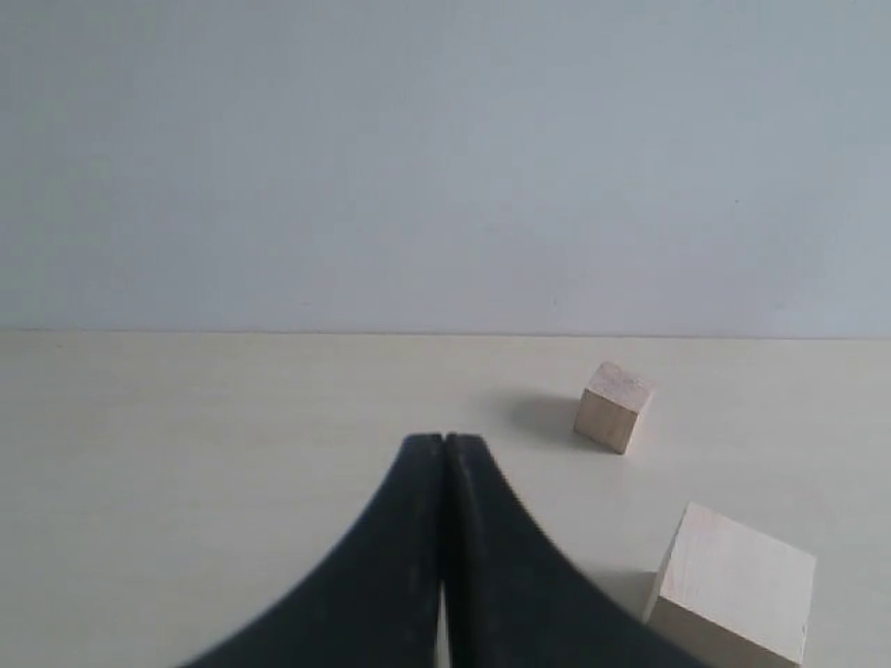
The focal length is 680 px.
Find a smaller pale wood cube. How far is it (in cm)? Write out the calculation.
Location: (617, 395)
Endpoints: (595, 440), (627, 373)
Span in pixels = √((627 - 595)² + (440 - 373)²) = 74 px
Physical span ≈ 6.5 cm
Distance = focal length × physical span / span in pixels = 680 × 6.5 / 74 = 59.7 cm
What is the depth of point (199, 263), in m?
0.635
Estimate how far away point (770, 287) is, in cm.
72.4
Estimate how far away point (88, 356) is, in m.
0.636
